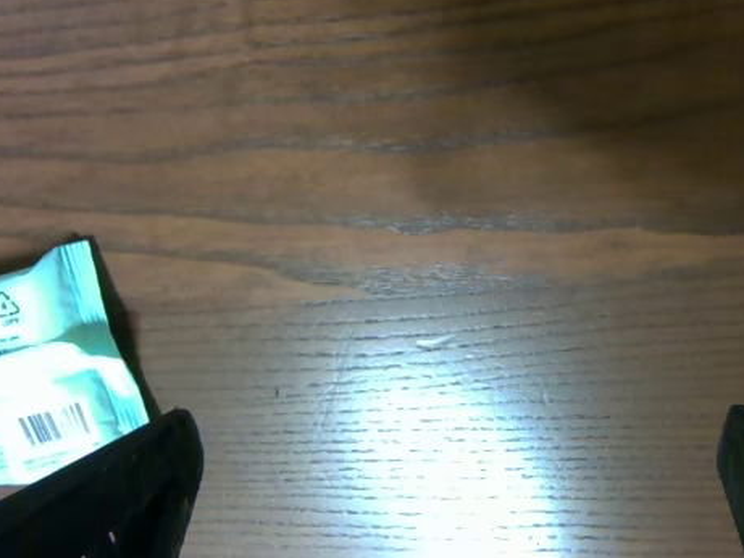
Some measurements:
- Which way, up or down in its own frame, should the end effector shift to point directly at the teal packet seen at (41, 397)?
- down
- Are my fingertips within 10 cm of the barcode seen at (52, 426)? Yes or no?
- no
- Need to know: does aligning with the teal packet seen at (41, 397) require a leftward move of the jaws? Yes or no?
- yes
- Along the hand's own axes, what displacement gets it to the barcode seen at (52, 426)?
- 5.6 in left, 2.3 in down, 2.8 in forward
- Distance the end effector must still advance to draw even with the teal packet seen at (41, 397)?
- approximately 2.9 in
